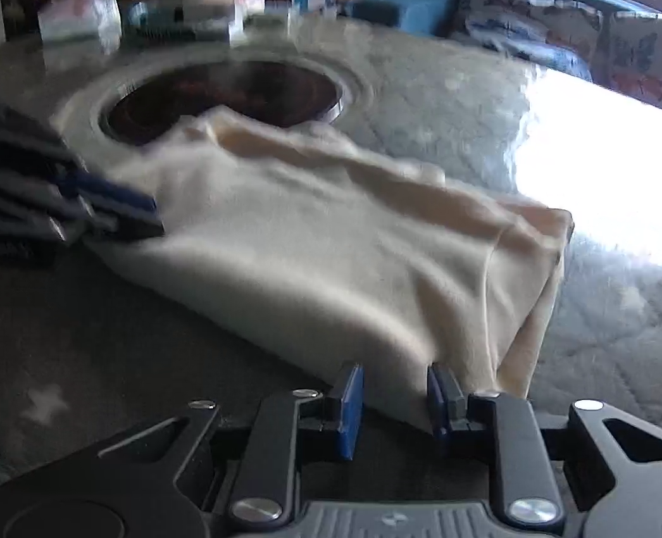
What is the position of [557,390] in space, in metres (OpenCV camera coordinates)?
(0.100, 0.056, 0.188)

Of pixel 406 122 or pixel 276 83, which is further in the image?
pixel 276 83

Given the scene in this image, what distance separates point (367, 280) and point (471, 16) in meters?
1.837

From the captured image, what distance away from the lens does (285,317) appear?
0.628 ft

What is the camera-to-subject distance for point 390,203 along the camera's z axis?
0.256 m

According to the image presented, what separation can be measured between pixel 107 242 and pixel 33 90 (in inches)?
15.40

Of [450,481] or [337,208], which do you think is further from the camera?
[337,208]

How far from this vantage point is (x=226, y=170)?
273 mm

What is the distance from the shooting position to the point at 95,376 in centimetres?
18.9

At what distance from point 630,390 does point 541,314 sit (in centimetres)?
6.1

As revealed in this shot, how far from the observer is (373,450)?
6.59 inches

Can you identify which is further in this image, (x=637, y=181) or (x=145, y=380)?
(x=637, y=181)

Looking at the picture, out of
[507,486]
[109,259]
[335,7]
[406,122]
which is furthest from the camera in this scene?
[335,7]

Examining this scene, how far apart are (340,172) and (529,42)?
1.669 m

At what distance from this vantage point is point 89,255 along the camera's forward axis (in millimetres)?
248

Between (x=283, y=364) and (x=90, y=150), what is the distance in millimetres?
262

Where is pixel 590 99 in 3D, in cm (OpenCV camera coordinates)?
(31.3, -21.0, 48.2)

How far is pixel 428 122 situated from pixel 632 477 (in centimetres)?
36.8

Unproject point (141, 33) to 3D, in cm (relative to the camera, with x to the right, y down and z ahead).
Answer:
(-27.8, -32.4, 56.3)

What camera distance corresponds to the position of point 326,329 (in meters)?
0.177

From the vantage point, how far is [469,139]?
0.367 m

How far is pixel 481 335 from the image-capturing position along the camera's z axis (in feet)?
0.543

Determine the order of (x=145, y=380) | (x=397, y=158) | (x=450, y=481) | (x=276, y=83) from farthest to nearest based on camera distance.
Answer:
(x=276, y=83) → (x=397, y=158) → (x=145, y=380) → (x=450, y=481)
